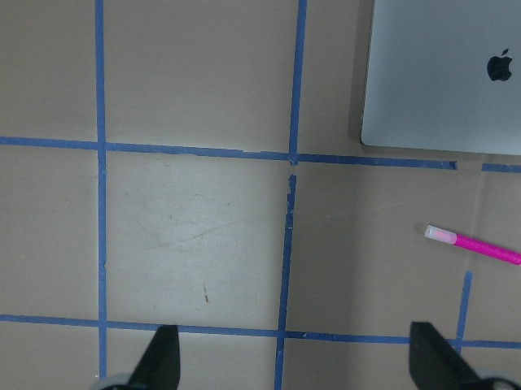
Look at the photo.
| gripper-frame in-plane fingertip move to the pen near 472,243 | Right: 0.251 metres, down: 0.038 metres |
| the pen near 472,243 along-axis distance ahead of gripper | 0.317 metres |
